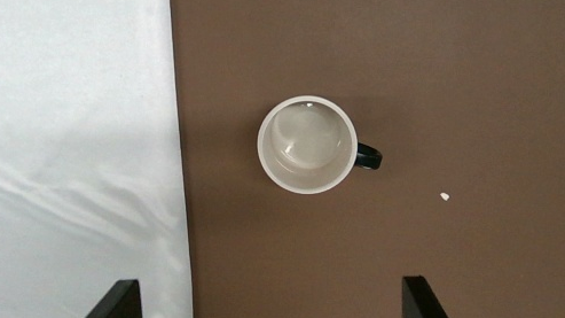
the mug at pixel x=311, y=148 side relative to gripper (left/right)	right
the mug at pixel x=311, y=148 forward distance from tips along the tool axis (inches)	14
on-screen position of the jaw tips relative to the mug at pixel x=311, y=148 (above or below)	below
